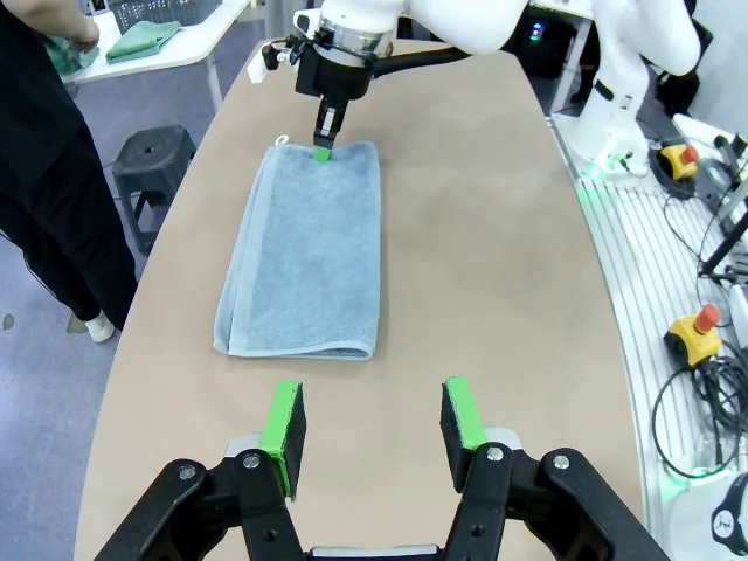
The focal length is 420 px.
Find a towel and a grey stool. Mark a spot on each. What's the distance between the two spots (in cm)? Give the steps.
Towel: pixel (299, 297), depth ≈ 47.6 cm
Grey stool: pixel (154, 158), depth ≈ 131.4 cm
Difference in the image plane ≈ 83.2 cm
Depth difference = 131.4 - 47.6 = 83.8 cm
Distance = sqrt(difference in the image plane^2 + depth difference^2) = sqrt(83.2^2 + 83.8^2) = 118.1 cm
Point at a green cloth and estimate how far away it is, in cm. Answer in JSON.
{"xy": [144, 40], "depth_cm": 83.4}
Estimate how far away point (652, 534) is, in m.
0.441
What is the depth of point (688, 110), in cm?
227.2
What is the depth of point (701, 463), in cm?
48.0
